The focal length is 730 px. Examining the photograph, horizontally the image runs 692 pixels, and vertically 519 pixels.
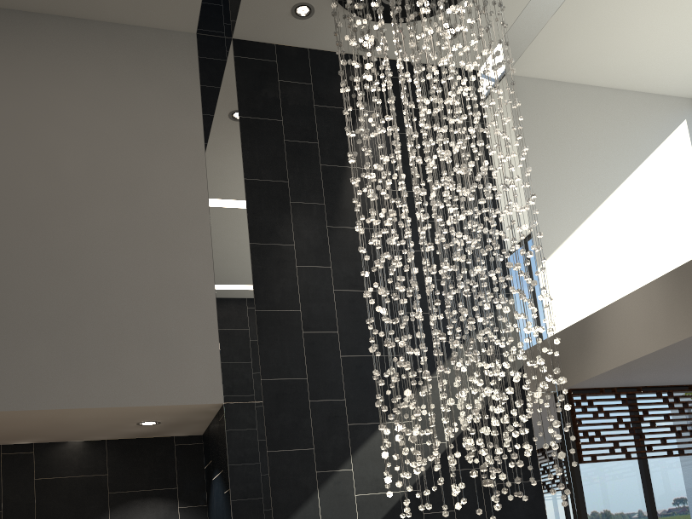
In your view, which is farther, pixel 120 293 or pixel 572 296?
pixel 572 296

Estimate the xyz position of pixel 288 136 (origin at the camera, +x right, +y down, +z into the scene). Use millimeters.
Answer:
(-478, -994, 6501)

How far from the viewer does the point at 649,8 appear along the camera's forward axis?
6.90 metres

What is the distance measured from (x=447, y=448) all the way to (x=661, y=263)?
3064mm

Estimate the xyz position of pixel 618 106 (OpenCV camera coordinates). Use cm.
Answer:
(276, -150, 786)

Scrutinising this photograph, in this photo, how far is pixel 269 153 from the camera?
638cm

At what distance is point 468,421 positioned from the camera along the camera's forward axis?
515cm

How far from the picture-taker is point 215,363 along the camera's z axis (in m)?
5.51

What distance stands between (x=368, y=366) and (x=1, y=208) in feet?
9.63

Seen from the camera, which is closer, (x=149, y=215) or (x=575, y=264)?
(x=149, y=215)

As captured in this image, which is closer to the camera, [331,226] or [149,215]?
[149,215]

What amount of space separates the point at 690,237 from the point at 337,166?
370 cm

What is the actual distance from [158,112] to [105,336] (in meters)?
1.91

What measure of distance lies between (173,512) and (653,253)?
517 centimetres

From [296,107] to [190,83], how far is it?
88 centimetres

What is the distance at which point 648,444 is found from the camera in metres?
6.29

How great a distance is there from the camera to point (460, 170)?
17.4ft

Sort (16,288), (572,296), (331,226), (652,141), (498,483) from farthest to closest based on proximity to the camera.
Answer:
(652,141)
(572,296)
(331,226)
(498,483)
(16,288)

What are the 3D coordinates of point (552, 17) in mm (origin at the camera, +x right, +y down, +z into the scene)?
(1788, -2037, 6876)

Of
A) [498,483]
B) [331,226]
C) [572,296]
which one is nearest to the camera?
[498,483]

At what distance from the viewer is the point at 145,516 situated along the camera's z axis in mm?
6097

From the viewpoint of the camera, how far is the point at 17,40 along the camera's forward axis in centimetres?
608

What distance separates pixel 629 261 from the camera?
716cm
